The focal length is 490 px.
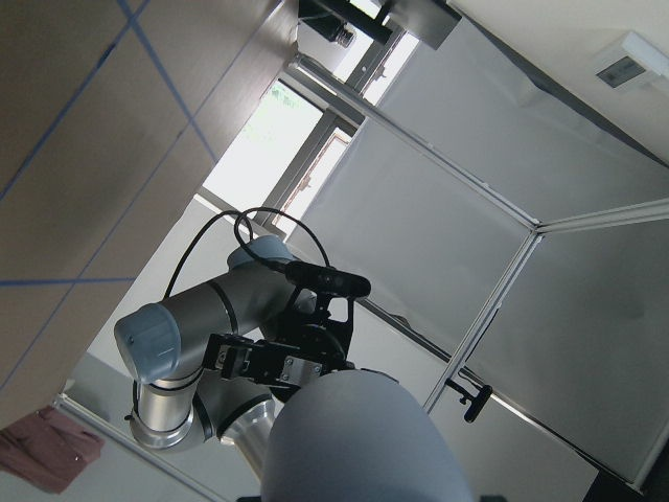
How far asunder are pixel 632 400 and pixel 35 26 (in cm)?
319.6

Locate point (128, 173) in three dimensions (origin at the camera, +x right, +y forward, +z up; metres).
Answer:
(-0.371, 0.872, 0.144)

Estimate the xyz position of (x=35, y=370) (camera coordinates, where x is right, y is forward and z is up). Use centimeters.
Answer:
(-64.5, 104.1, -25.3)

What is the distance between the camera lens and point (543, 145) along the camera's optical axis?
2.85 metres

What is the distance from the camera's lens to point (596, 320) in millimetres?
2741

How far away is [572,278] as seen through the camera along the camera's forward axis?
2738 mm

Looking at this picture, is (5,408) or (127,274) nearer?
(5,408)

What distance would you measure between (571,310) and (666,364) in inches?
25.76

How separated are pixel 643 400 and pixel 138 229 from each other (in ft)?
9.48

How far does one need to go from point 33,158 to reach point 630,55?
250.5 centimetres

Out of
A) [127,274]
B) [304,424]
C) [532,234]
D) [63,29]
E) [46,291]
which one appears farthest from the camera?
[532,234]

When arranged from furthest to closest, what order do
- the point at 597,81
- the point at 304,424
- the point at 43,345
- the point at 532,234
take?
the point at 597,81 → the point at 532,234 → the point at 43,345 → the point at 304,424

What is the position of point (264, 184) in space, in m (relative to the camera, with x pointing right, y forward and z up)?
(-0.405, 2.826, 0.399)

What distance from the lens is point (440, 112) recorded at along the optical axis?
2.79m

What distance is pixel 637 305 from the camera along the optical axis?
276.5cm

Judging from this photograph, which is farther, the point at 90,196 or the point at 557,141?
the point at 557,141

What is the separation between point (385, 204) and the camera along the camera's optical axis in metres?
2.67

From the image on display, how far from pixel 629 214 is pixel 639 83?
1.76 metres

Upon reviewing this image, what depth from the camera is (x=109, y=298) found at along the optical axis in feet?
3.98

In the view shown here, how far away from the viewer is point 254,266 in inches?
22.64

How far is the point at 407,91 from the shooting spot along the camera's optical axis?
9.107ft

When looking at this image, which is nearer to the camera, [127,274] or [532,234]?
[127,274]

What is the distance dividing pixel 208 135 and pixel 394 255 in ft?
5.50
